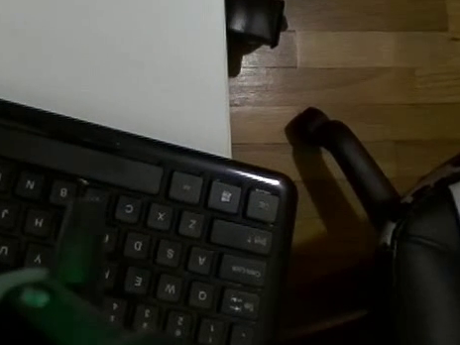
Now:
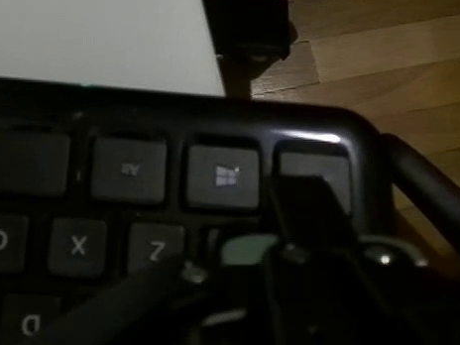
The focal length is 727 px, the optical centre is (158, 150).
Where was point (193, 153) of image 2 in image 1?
[213, 184]
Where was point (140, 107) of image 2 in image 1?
[194, 160]
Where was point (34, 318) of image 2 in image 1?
[139, 243]
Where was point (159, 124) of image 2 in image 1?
[201, 169]
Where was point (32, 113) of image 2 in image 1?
[148, 155]
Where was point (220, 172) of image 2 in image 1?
[223, 194]
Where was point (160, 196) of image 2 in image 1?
[196, 201]
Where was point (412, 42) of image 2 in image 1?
[378, 47]
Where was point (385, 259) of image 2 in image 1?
on the gripper
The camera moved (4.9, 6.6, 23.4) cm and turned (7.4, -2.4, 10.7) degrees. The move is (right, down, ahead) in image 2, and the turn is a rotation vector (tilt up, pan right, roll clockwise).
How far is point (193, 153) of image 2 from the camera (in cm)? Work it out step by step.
Match in image 1: (213, 184)
Lens distortion: small
Corrected for the turn = (213, 184) rotated by (-7.4, 2.4, -10.7) degrees = (259, 265)
Disparity in y = 265 − 153 = 112 px
Pixels from centre = 265 − 150 = 115 px
Depth = (focal length × move down − pixels from centre × move ahead) ÷ disparity = (727 × 6.6 − 115 × 23.4) ÷ 112 = (4798.2 − 2691) ÷ 112 = 2107.2 ÷ 112 = 18.8 cm
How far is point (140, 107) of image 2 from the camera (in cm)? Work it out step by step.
Match in image 1: (194, 160)
Lens distortion: small
Corrected for the turn = (194, 160) rotated by (-7.4, 2.4, -10.7) degrees = (235, 244)
Disparity in y = 244 − 107 = 137 px
Pixels from centre = 244 − 150 = 94 px
Depth = (focal length × move down − pixels from centre × move ahead) ÷ disparity = (727 × 6.6 − 94 × 23.4) ÷ 137 = (4798.2 − 2199.6) ÷ 137 = 2598.6 ÷ 137 = 19.0 cm
